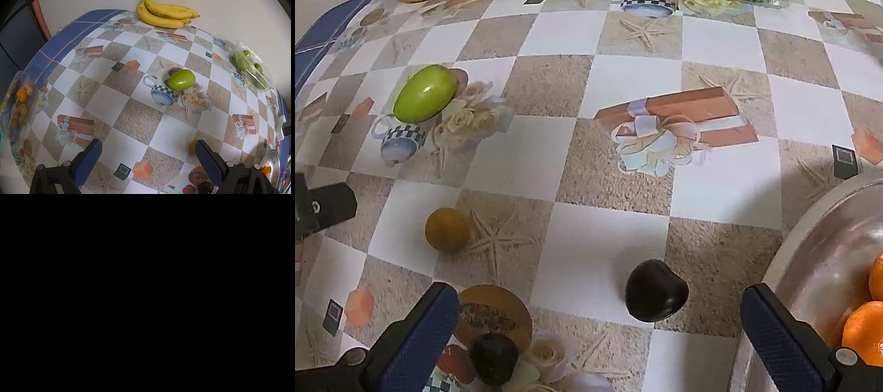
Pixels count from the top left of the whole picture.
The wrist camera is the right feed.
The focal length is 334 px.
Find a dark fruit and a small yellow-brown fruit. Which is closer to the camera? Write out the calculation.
Dark fruit: at (656, 289), depth ≈ 14.3 cm
Small yellow-brown fruit: at (447, 230), depth ≈ 17.5 cm
Depths: 14.3 < 17.5
Answer: dark fruit
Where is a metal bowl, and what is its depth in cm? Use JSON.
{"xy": [822, 230], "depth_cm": 13.9}
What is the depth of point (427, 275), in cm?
18.4
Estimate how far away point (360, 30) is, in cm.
36.5
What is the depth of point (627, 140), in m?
0.206
